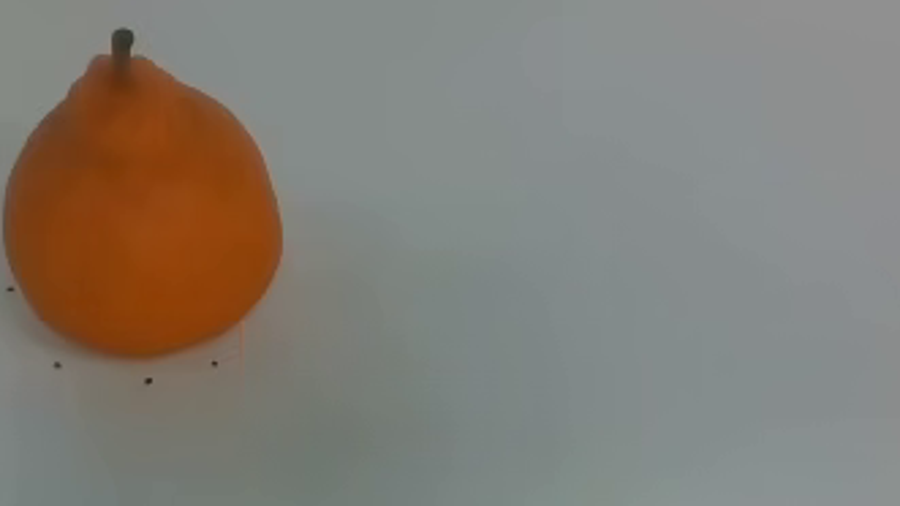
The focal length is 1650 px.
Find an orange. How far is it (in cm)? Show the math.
Position in the image: (140, 210)
Opposite edges: (33, 130), (250, 311)
Size in pixels = √((250 - 33)² + (311 - 130)²) = 283 px
Real size ≈ 8.0 cm
Depth = focal length · real size / size in pixels = 1650 · 8.0 / 283 = 46.6 cm
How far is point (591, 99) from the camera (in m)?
0.577
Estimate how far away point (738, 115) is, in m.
0.571
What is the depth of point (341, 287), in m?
0.513
